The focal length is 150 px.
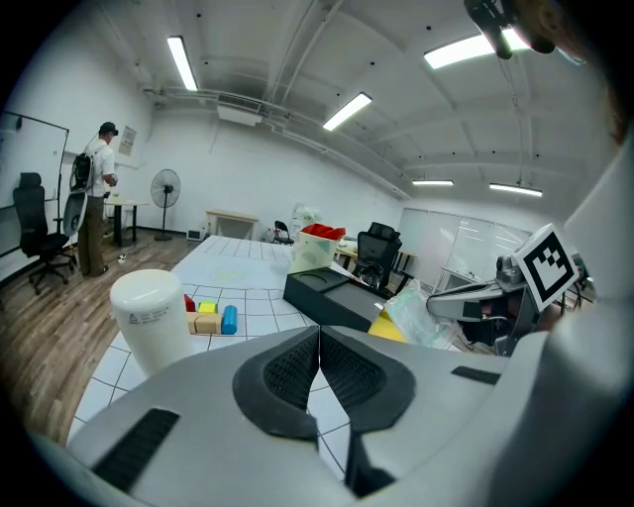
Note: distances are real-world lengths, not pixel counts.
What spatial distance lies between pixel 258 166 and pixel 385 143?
357.2 cm

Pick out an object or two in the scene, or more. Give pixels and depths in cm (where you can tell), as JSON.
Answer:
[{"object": "person", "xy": [94, 198]}, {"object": "pouch", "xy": [424, 317], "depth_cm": 17.9}]

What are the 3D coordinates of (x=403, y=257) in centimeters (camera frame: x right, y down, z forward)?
(295.5, 15.9, 474.4)

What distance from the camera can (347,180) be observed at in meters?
4.141

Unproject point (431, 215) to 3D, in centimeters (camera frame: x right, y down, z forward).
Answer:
(378.1, -127.0, 421.0)

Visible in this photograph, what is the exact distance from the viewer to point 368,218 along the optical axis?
4.729 meters

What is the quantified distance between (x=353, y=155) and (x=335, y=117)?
5.938 feet

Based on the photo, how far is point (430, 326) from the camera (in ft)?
0.564

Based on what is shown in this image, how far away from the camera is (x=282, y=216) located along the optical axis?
3.683 meters

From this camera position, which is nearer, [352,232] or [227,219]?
[227,219]

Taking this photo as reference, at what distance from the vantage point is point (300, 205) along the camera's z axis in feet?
12.446

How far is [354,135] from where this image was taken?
3.436 metres

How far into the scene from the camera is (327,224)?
13.825 feet

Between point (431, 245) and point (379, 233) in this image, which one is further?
point (431, 245)

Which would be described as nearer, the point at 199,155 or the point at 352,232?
the point at 199,155

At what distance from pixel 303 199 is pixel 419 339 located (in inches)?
156.00

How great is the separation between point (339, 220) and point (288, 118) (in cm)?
288.2

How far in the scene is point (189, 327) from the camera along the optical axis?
20.5cm
